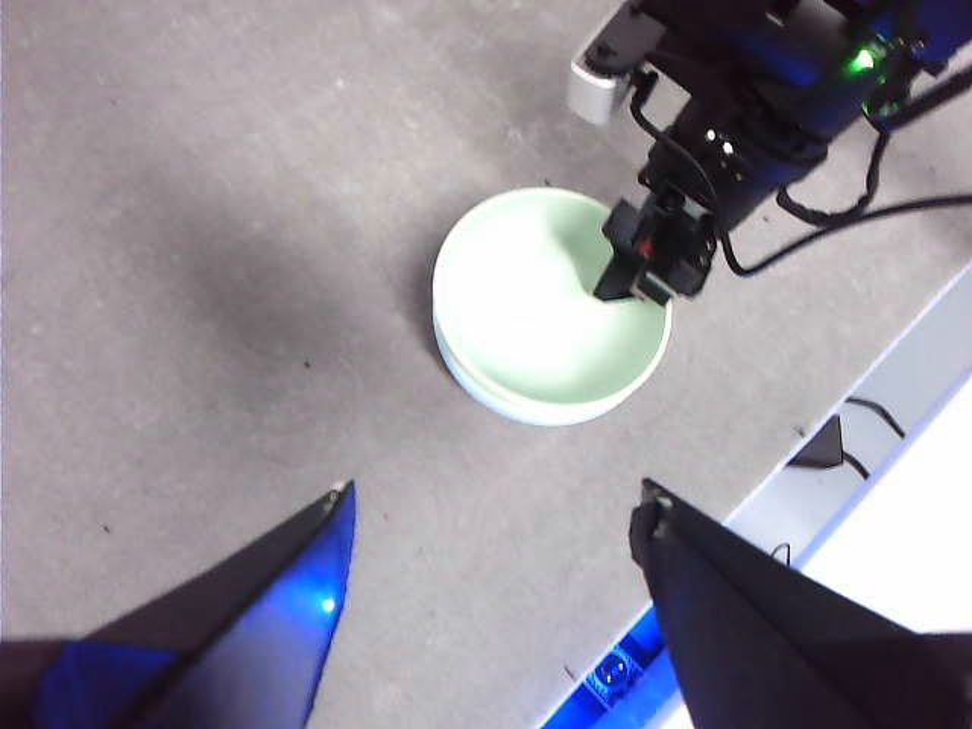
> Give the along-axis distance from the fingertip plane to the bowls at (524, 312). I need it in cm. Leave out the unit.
31
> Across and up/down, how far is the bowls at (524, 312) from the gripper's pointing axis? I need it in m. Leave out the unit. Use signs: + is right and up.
[0.02, -0.05]
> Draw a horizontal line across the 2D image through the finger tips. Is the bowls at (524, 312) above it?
yes
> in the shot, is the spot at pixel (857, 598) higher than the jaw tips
no
